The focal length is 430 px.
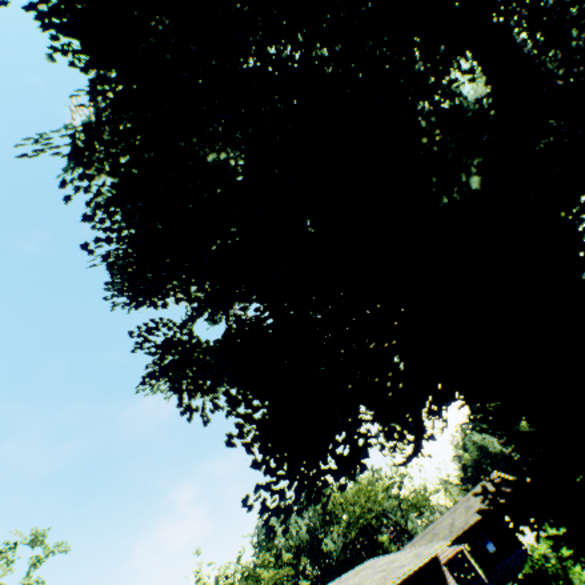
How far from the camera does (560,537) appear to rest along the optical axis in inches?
359

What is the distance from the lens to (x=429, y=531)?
132 feet

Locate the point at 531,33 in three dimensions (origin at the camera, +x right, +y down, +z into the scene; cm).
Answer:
(837, -902, 1458)

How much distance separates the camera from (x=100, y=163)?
16023mm

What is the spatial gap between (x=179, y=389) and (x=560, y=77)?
20582 millimetres

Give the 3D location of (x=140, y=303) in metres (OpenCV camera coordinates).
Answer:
(-5.66, 0.43, 16.57)

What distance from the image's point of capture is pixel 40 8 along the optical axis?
51.5ft

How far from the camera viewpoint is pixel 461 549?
1235 inches

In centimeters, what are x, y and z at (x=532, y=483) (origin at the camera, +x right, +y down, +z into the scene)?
(562, 445, 943)

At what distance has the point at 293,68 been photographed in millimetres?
14338

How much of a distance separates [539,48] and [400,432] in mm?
14850

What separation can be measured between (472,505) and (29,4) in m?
42.9

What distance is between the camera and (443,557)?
93.8ft

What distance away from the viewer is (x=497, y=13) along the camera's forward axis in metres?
15.5

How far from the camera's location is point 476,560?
34.0 m

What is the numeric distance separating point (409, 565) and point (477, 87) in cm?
2605

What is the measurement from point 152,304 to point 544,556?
21.6m

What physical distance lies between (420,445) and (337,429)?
10.6 ft
